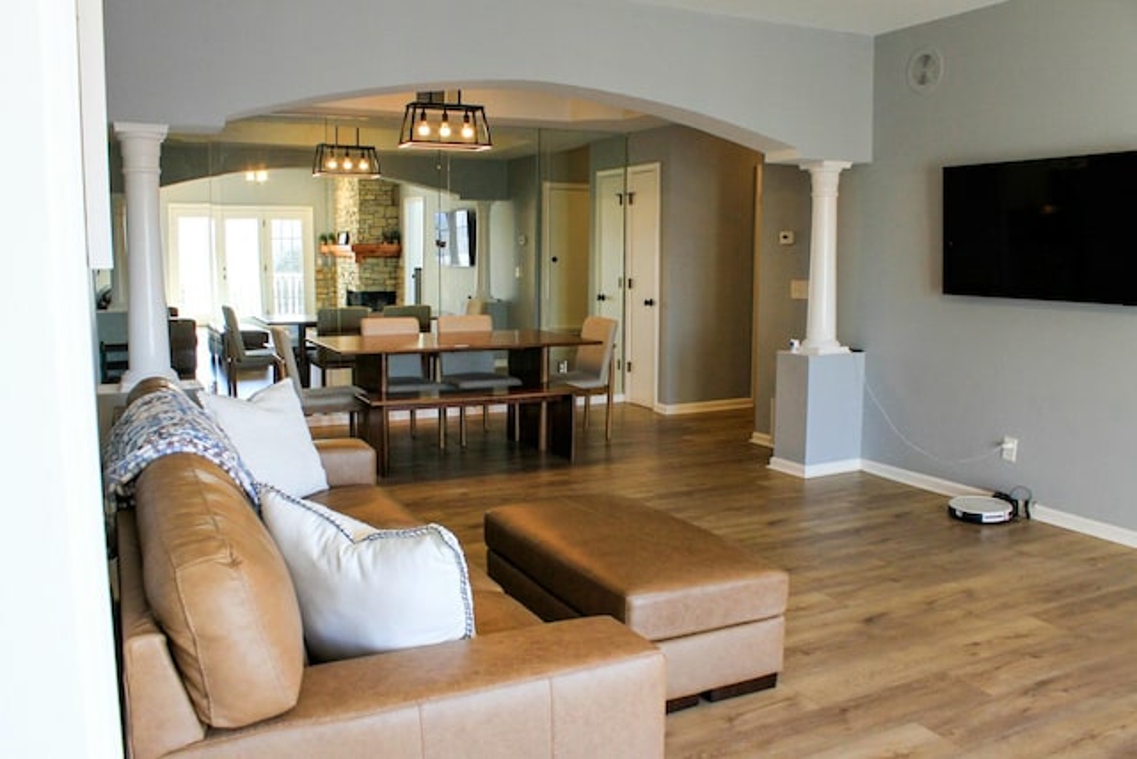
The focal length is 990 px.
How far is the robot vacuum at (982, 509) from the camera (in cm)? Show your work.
Edges: (947, 509), (1017, 509)
Actual size ≈ 38.3 cm
Size in pixels = 1017 − 947 = 70 px
Depth = focal length × actual size ÷ size in pixels = 990 × 38.3 ÷ 70 = 541.7 cm
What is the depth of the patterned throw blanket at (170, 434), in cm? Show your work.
Edges: (103, 482), (255, 482)
Actual size ≈ 38.0 cm
Size in pixels = 255 − 103 = 152 px
Depth = focal length × actual size ÷ size in pixels = 990 × 38.0 ÷ 152 = 247.5 cm
